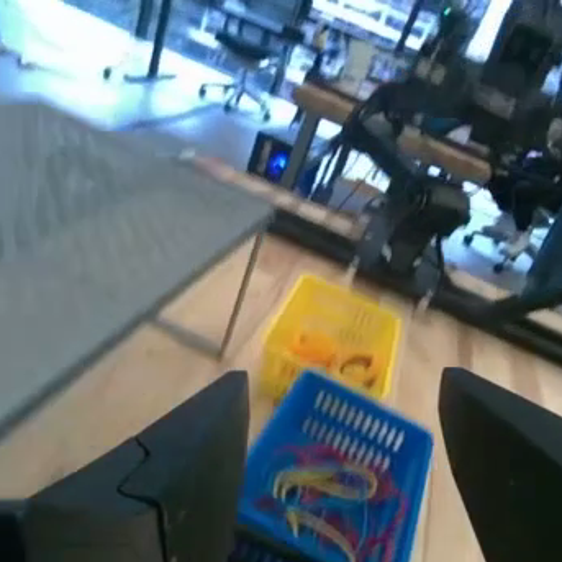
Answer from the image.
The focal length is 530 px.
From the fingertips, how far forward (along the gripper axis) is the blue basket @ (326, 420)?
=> 0.28 metres.
